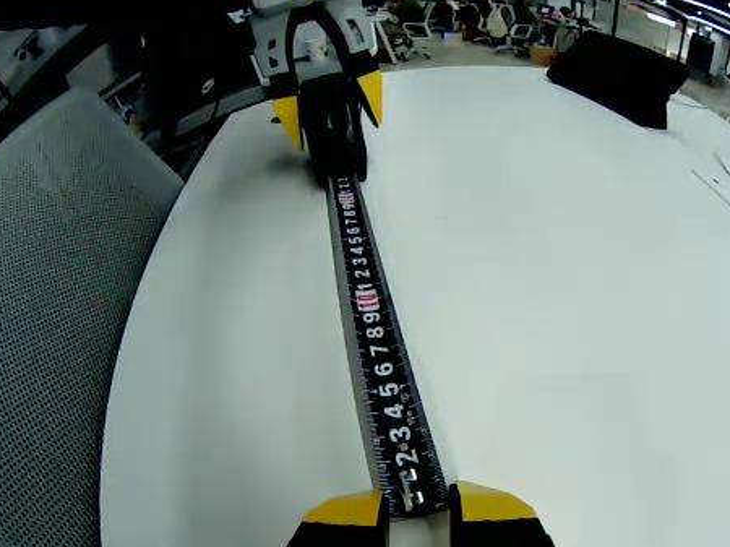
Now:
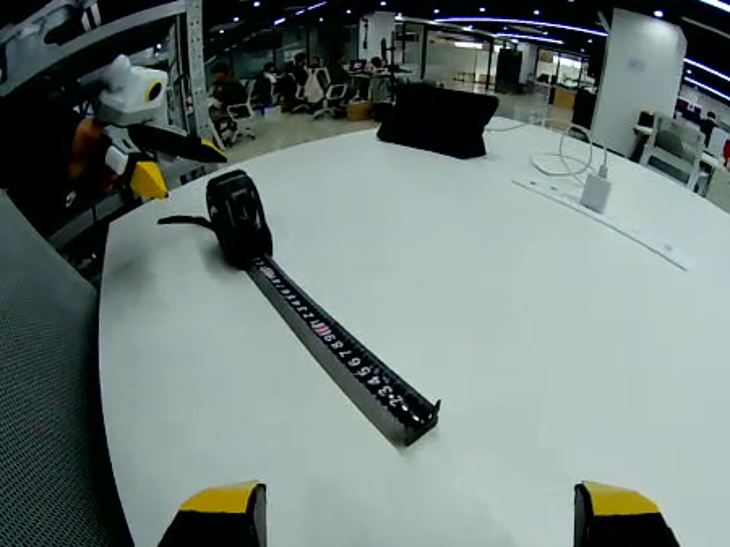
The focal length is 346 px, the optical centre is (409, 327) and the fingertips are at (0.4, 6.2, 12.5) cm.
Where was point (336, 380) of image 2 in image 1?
[350, 366]
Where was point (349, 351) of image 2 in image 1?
[382, 335]
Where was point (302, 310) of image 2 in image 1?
[358, 264]
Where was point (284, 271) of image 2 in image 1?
[365, 202]
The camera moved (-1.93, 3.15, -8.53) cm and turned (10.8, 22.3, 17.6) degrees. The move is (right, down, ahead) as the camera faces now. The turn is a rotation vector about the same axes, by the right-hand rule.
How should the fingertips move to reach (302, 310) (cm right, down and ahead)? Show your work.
In image 1: (358, 264)
Lens distortion: small
Without the rotation = (358, 264) rotated by (-10.8, -22.3, -17.6) degrees = (198, 369)
Shift in x = 198 - 302 = -104 px
Pixels from centre = 198 - 409 = -211 px
Depth = (focal length · move right - pixels from centre · move ahead) / shift = (346 · (-1.93) - (-211) · (-8.53)) / (-104) = (-667.78 - 1799.83) / (-104) = -2467.61 / (-104) = 23.7 cm
Right of the camera ≈ -7.6 cm
Down from the camera ≈ -1.2 cm
Offset = (right, down, depth) - fingertips = (-7.6, -1.2, 23.7) - (0.4, 6.2, 12.5) = (-8.0, -7.4, 11.2) cm
Is that point where the fingertips would close? no
